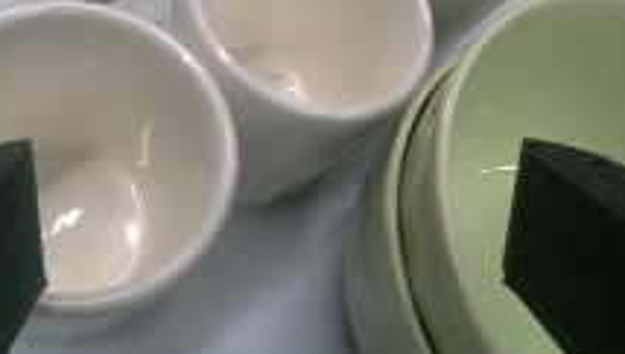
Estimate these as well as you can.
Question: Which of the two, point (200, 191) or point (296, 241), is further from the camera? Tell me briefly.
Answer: Farther: point (296, 241)

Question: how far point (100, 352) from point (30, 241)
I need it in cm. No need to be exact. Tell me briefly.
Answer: Approximately 9 cm.

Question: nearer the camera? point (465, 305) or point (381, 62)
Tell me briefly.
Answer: Point (465, 305) sits closer.

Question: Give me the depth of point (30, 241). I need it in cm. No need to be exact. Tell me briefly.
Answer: 9 cm from the camera.

